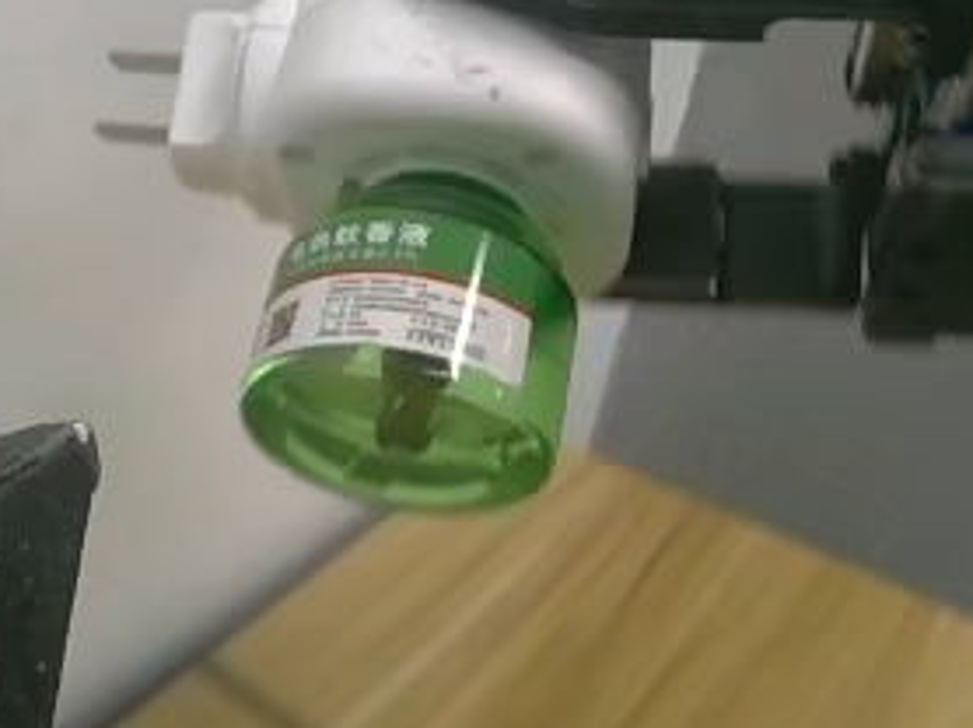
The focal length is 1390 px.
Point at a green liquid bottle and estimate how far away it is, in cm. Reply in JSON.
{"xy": [411, 351], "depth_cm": 15.5}
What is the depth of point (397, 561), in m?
0.496
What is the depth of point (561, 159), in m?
0.168
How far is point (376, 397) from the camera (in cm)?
16.0
